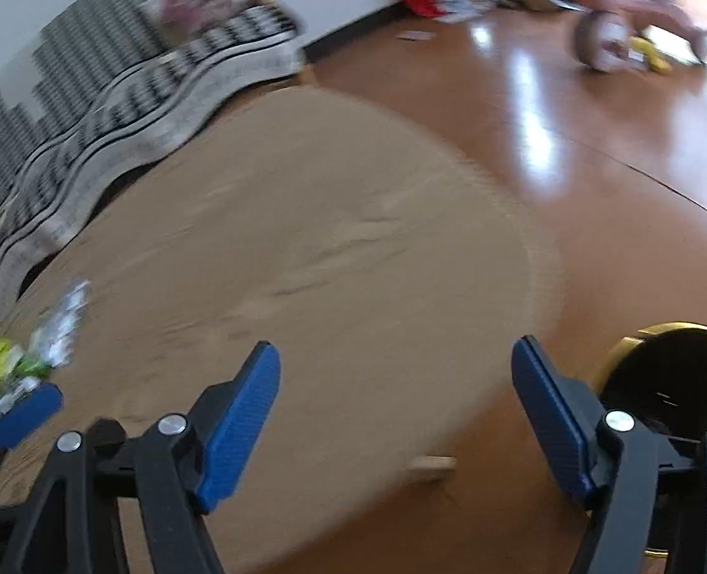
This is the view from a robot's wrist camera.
> Say the depth of point (225, 504).
about 19.3 centimeters
> I'm wondering how far point (200, 74) is from point (424, 402).
about 101.5 centimeters
> Tell me the distance from the camera to point (424, 402).
about 19.0 centimeters
